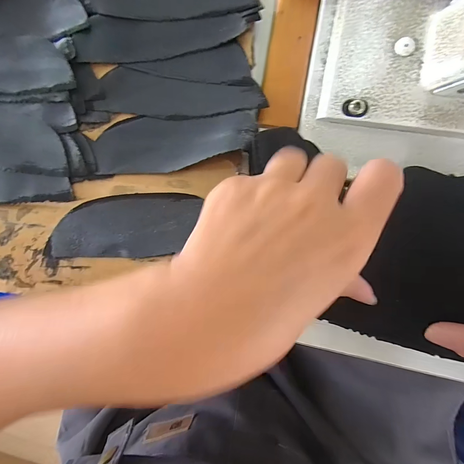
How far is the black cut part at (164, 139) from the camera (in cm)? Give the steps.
Edge pixels: (91, 143), (256, 130)
Physical size ≈ 12.2 cm
Size in the image = √((256 − 91)² + (143 − 130)²) = 166 px
Focal length ≈ 280 px
Depth = focal length × physical size / size in the image = 280 × 12.2 / 166 = 20.6 cm
